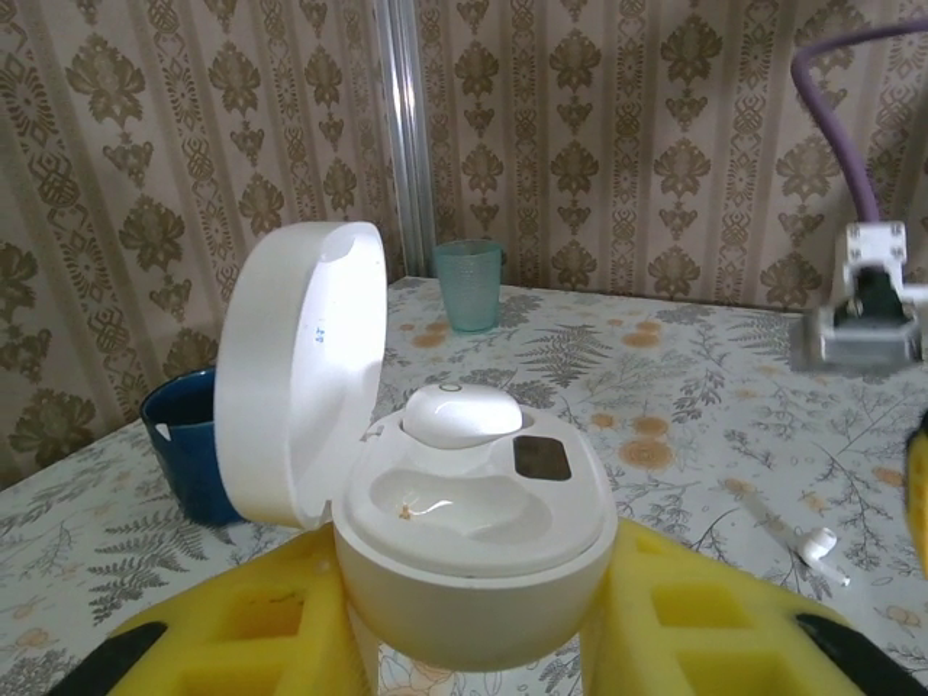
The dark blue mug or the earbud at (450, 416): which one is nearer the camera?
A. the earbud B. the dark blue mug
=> A.
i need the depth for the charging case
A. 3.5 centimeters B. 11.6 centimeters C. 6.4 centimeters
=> C.
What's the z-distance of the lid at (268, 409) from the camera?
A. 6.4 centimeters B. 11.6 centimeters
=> A.
